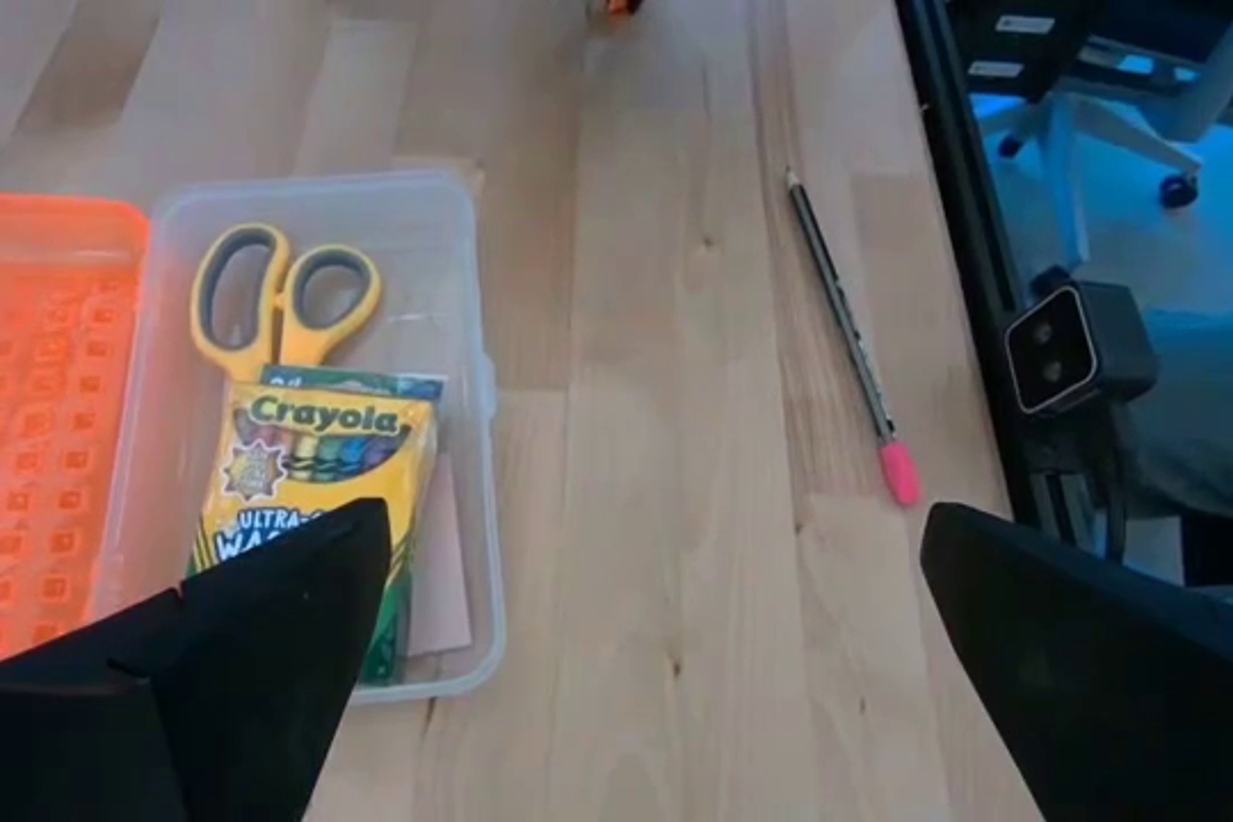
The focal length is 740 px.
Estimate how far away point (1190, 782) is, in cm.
6.5
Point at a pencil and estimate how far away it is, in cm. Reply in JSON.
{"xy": [903, 480], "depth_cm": 30.8}
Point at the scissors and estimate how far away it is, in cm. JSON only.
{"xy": [293, 341], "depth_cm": 30.8}
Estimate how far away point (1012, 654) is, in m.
0.087
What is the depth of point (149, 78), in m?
0.388
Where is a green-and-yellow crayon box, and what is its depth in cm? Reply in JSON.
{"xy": [323, 448], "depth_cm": 25.6}
